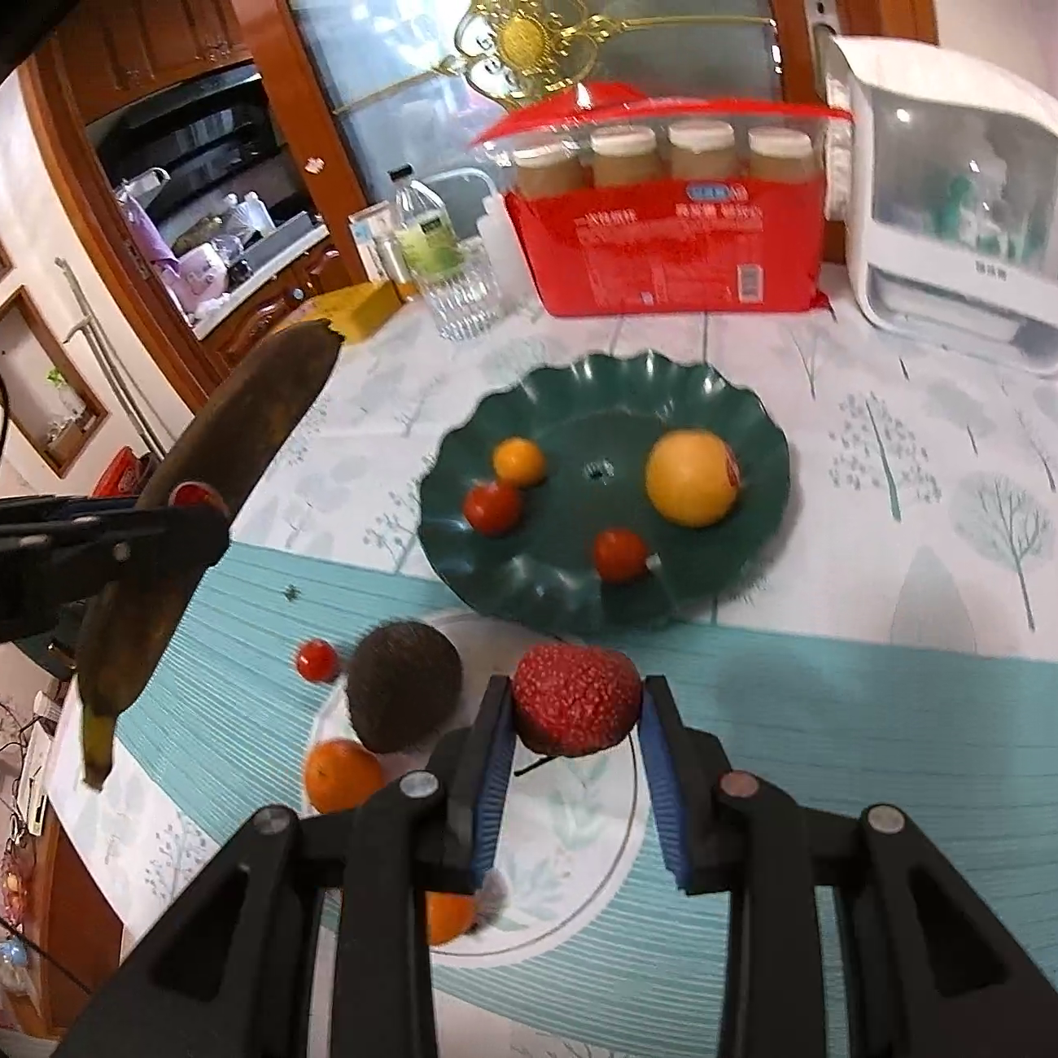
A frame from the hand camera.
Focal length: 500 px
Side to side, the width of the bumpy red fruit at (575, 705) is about 3 centimetres.
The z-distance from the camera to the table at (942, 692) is 20 centimetres.
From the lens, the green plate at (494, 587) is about 28 centimetres away.
